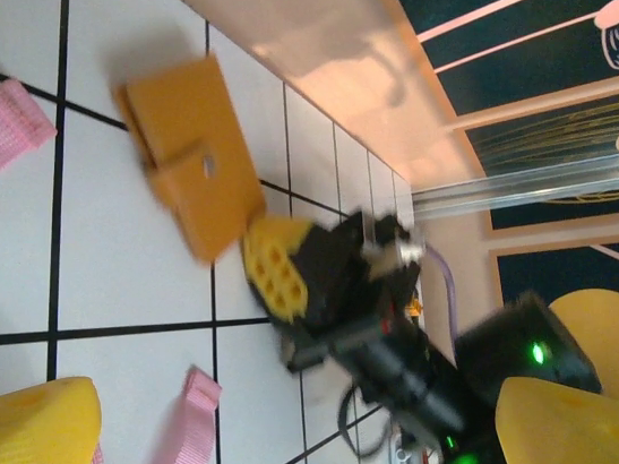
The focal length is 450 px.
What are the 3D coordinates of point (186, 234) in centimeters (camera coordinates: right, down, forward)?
(-6.8, 0.2, 24.6)

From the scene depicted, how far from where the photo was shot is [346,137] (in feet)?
1.639

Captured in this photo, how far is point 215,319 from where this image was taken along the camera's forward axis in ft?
0.860

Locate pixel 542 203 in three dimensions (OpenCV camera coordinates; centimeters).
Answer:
(36.1, -4.5, 70.7)

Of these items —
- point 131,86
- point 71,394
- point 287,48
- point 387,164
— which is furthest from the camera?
point 387,164

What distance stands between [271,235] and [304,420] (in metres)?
0.154

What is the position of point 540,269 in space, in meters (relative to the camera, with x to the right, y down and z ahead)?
(0.352, 0.058, 0.695)

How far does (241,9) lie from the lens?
0.299 metres

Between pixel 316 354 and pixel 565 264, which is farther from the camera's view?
pixel 565 264

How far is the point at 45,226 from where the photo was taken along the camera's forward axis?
0.176m

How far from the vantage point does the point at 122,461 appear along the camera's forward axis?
0.192 m

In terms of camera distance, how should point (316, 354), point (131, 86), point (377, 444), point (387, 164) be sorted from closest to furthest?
point (131, 86)
point (316, 354)
point (377, 444)
point (387, 164)

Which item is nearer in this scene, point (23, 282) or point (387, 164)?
point (23, 282)

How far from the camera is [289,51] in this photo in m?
0.351

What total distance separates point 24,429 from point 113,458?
0.146m

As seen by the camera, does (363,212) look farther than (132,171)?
Yes

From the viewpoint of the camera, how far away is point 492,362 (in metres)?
0.276

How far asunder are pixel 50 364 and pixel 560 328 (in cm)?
28.3

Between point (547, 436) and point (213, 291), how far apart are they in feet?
0.688

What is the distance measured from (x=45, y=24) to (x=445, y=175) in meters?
0.601

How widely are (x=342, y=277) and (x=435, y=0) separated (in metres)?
0.200

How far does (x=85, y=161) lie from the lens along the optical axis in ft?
0.647

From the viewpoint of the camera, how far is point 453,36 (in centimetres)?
35.1
